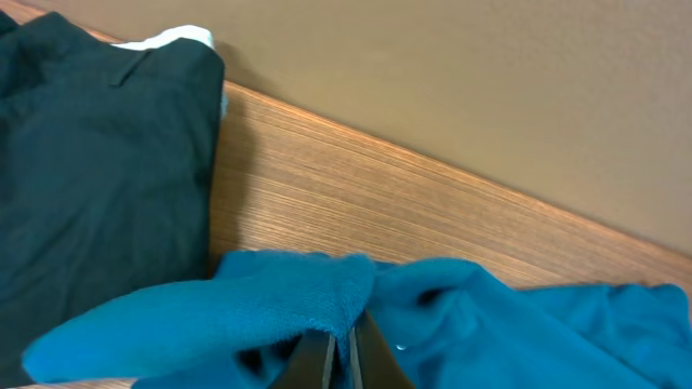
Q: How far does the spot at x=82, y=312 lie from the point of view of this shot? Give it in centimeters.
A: 19.3
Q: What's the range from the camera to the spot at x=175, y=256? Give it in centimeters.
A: 22.7
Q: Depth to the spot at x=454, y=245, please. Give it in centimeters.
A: 37.7
